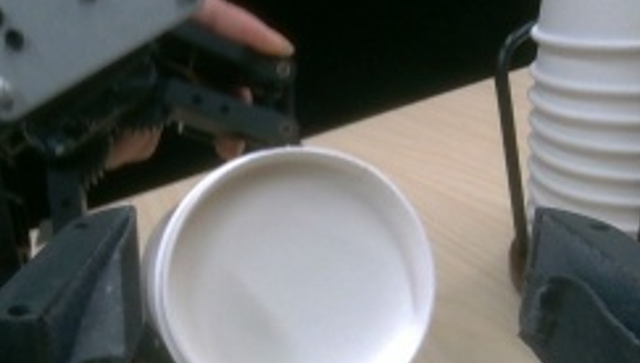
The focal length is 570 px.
Operator: Point (517, 3) — depth, in meters? Format: JSON
Robot: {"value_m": 1.438}
Operator: which is deeper point (586, 124) or point (417, 24)
Format: JSON
Robot: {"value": "point (417, 24)"}
Operator: What depth would a depth sensor at the camera report for point (478, 209), in meters? Format: JSON
Robot: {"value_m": 0.385}
Operator: What's the depth to point (509, 148), in meters? Format: JSON
Robot: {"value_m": 0.290}
Operator: Let me know the depth of point (575, 119). Measure in meters. Format: JSON
Robot: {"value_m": 0.246}
